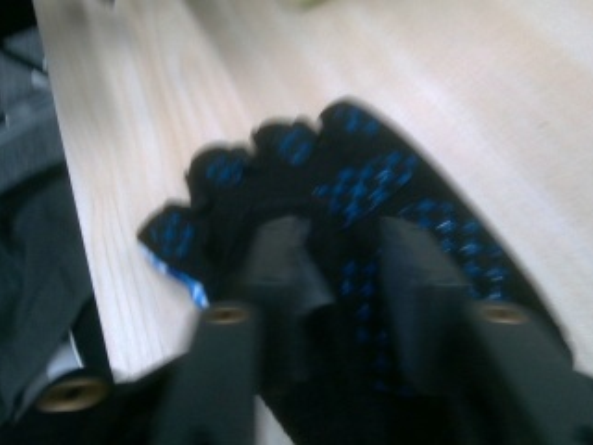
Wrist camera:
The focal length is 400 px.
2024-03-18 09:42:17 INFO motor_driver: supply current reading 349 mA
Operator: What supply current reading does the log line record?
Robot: The log line records a supply current reading of 349 mA.
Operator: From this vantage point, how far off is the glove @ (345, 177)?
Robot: Estimated at 13.0 centimetres.
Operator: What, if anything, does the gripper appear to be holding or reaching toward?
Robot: A black item with blue markings
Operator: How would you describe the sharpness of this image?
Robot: Blurry and out of focus
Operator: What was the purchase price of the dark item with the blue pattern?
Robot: The price cannot be determined from the photo.
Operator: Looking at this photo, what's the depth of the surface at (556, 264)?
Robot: Approximately 11.6 centimetres.
